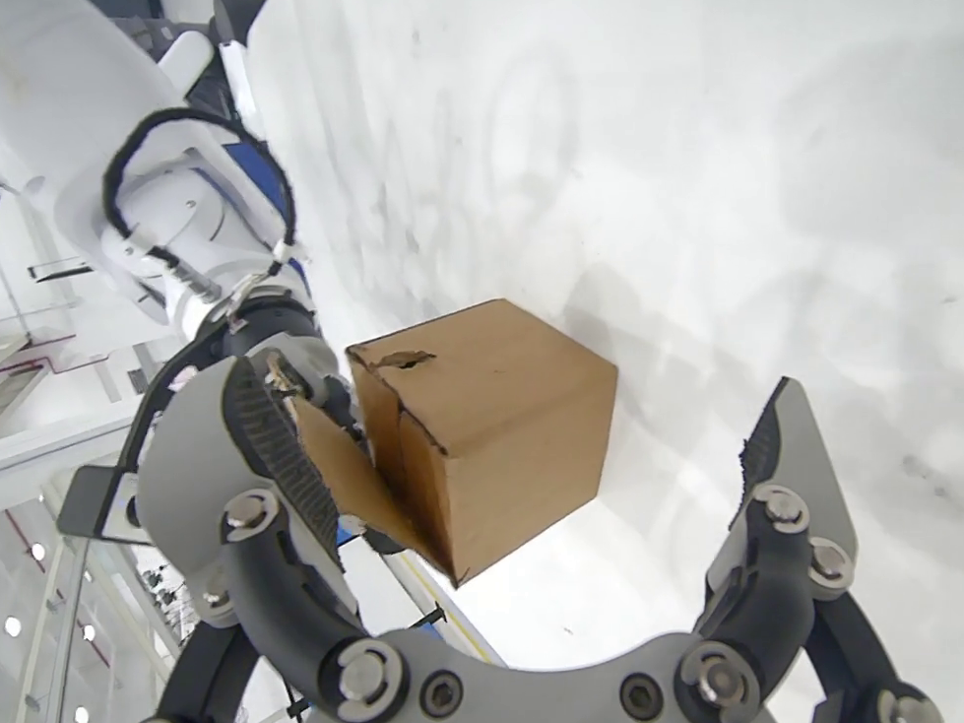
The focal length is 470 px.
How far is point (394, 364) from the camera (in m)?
0.179
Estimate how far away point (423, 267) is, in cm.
30.4
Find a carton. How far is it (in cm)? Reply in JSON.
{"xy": [537, 388], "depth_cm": 17.6}
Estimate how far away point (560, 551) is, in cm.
28.6
